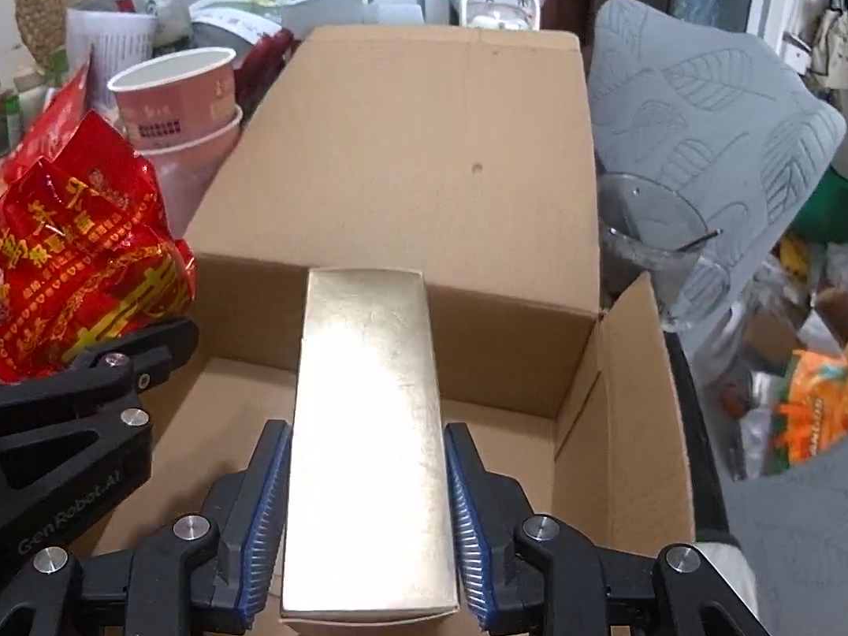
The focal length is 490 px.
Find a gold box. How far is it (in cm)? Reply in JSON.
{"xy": [369, 438], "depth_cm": 10.6}
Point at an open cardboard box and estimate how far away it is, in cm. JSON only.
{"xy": [416, 210], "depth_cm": 25.1}
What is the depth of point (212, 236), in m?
0.263
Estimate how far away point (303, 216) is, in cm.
26.0
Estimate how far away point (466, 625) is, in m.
0.186
